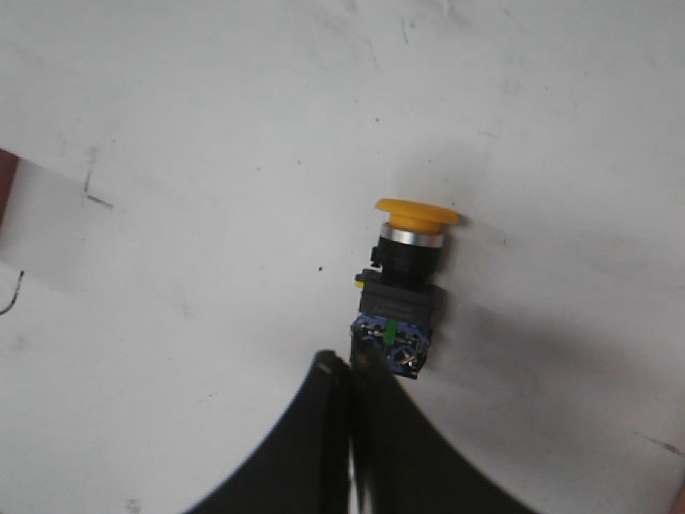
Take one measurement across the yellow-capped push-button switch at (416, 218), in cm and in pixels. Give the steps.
Actual span ≈ 1.3 cm
Edges: (414, 231), (419, 202)
Apparent span = sqrt((419 - 414)^2 + (231 - 202)^2) = 29 px
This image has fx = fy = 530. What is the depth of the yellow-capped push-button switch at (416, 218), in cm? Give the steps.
Distance from the camera = focal length * actual span / apparent span = 530 * 1.3 / 29 = 23.8 cm
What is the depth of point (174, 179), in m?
0.287
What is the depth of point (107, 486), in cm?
30.3
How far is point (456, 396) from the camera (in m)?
0.262
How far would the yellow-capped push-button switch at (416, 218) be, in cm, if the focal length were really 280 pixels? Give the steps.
Distance from the camera = focal length * actual span / apparent span = 280 * 1.3 / 29 = 12.6 cm
